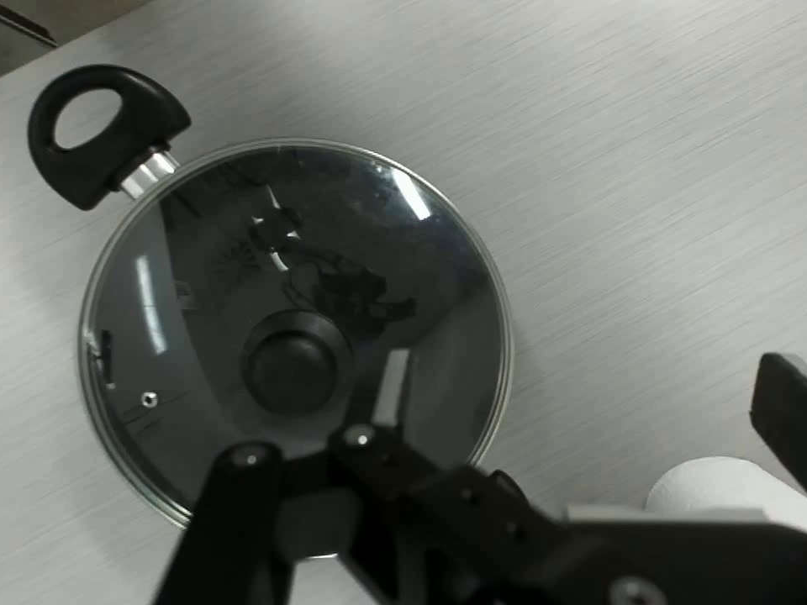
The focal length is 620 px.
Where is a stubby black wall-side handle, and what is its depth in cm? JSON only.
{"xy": [83, 170], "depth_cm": 33.8}
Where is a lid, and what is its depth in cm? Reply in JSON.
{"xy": [292, 347], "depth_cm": 31.3}
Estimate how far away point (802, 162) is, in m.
0.491
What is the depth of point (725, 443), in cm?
52.1
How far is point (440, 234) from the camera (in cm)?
36.6
